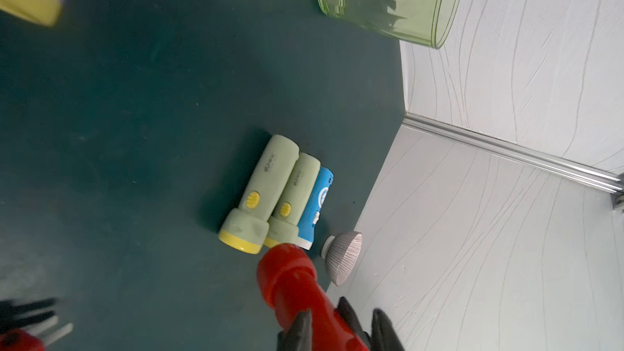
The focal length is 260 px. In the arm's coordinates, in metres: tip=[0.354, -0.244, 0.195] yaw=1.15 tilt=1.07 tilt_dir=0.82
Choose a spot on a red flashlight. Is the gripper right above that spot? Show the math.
Red flashlight: pixel (286, 274)
Where the gripper would land: (85, 156)
Error right in the image ≈ 0.031 m
Error up in the image ≈ -0.082 m
Image right, in the arm's axes = (cos(yaw), sin(yaw)) = (cos(1.15), sin(1.15)) = (0.408, 0.913)
Image up, in the arm's axes = (-sin(yaw), cos(yaw)) = (-0.913, 0.408)
Move = error right * image right + error up * image up = 0.031 * (0.408, 0.913) + (-0.082) * (-0.913, 0.408) = (0.088, -0.005) m
Goal = tip + move = (0.354, -0.244) + (0.088, -0.005) = (0.442, -0.249) m
Length of the move = sqrt(0.088^2 + (-0.005)^2) = 0.088 m
Lined up (within 0.02 m)? 0.088 >= 0.02, so no
